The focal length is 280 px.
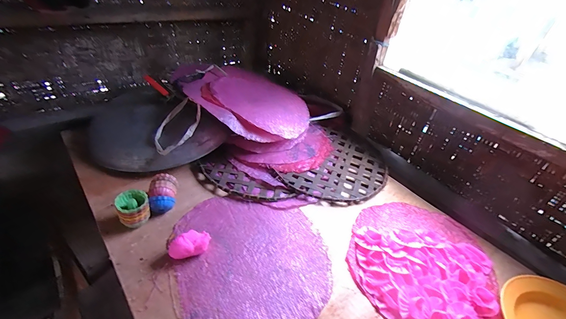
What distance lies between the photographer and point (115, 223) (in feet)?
2.090

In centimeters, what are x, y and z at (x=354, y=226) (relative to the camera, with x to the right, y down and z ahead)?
(18.2, 16.9, 71.1)

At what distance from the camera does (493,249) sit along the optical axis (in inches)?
27.04

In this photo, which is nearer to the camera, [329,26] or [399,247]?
[399,247]

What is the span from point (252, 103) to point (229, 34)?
2.435ft

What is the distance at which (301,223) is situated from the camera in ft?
2.288

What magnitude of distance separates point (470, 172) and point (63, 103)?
1.524 m

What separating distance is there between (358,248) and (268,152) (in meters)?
0.377

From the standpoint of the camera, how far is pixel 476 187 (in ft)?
2.801

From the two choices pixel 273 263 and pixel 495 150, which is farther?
pixel 495 150

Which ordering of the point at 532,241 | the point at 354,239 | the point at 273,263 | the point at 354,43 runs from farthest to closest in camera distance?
the point at 354,43 > the point at 532,241 > the point at 354,239 > the point at 273,263

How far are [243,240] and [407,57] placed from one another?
0.728 meters

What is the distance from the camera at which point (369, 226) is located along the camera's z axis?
27.86 inches

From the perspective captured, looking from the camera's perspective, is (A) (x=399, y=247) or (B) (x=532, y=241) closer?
(A) (x=399, y=247)

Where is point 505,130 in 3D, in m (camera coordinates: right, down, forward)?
(0.535, -0.069, 0.675)

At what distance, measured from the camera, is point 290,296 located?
0.560 meters

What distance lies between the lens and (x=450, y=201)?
36.10 inches

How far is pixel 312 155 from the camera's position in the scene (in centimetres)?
88.5

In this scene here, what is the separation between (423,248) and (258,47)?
1194 mm

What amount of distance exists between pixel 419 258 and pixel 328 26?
2.902ft

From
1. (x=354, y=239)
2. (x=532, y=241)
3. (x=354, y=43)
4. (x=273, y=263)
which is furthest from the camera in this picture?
(x=354, y=43)

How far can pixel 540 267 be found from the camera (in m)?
0.748

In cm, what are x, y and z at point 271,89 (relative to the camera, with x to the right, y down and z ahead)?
(-4.1, -25.0, 100.5)
